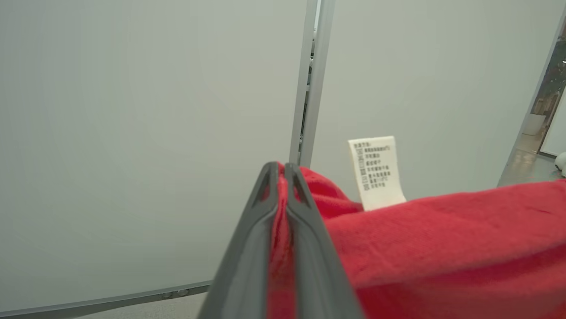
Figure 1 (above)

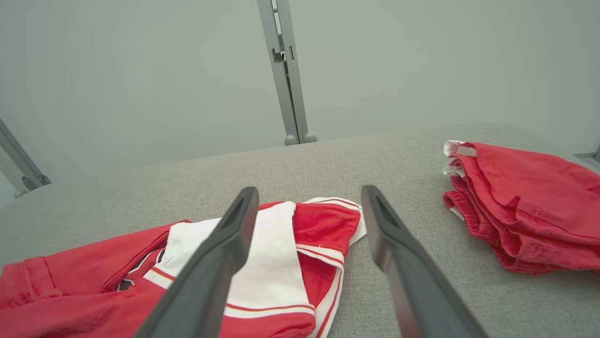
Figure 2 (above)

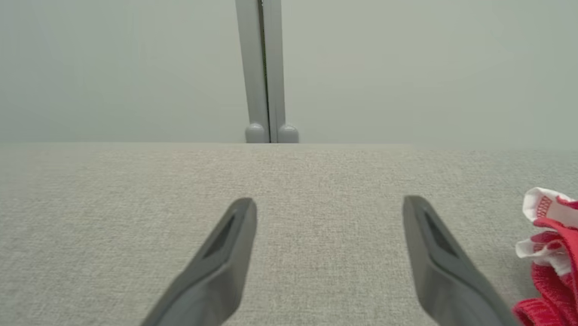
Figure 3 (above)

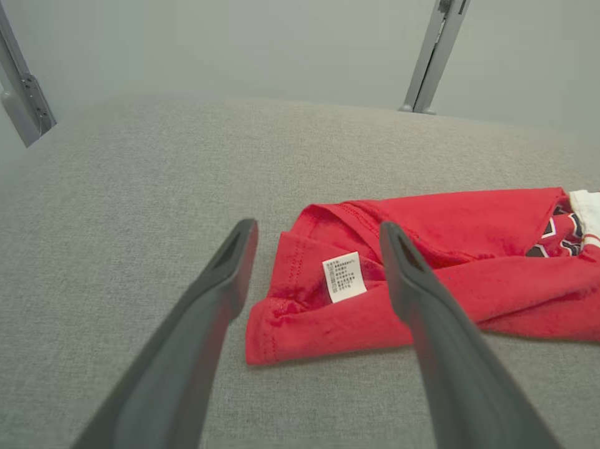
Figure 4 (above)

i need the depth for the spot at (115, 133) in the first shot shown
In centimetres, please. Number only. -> 60.6
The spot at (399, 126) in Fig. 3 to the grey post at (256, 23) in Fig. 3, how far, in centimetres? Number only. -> 32.9
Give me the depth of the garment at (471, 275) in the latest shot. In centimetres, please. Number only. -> 20.3
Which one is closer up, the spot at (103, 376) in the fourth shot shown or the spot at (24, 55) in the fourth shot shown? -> spot at (103, 376) in the fourth shot shown
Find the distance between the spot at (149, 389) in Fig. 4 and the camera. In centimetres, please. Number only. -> 5.7
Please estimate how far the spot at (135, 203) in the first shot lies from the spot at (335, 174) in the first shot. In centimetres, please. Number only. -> 63.3
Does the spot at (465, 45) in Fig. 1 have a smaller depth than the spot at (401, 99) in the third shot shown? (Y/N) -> N.
